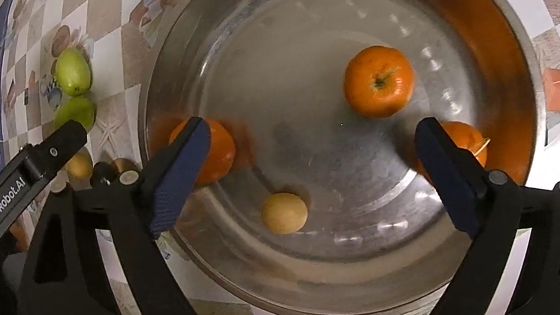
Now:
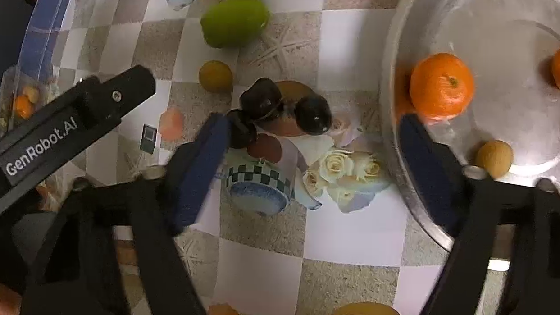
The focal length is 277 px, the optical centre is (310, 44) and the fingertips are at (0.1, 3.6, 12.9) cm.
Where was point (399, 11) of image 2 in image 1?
[143, 89]
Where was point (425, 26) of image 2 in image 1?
[182, 88]
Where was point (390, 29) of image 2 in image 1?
[140, 109]
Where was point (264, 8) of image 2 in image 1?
[92, 99]
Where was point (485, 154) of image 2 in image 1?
[268, 212]
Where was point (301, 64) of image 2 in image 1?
[122, 143]
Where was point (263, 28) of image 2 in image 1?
[95, 116]
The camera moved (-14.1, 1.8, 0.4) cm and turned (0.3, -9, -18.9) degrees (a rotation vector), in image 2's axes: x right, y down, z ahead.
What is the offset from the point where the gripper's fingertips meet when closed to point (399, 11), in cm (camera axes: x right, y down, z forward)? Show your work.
Match in image 1: (143, 89)
Lens distortion: too large to triangulate
Depth by eye ~ 16.4 cm
Right of the camera ~ 5.5 cm
Down from the camera ~ -2.1 cm
Offset = (right, down, depth) - fingertips = (5.5, -2.1, 16.4) - (0.1, 3.6, 12.9) = (5.4, -5.7, 3.5) cm
Is that point where the fingertips would close? no
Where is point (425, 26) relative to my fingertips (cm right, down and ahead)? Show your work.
Match in image 1: (182, 88)
Lens distortion: too large to triangulate
Depth by eye ~ 17.6 cm
Right of the camera ~ 7.7 cm
Down from the camera ~ -1.3 cm
Offset = (right, down, depth) - fingertips = (7.7, -1.3, 17.6) - (0.1, 3.6, 12.9) = (7.6, -4.9, 4.7) cm
Is that point where the fingertips would close? no
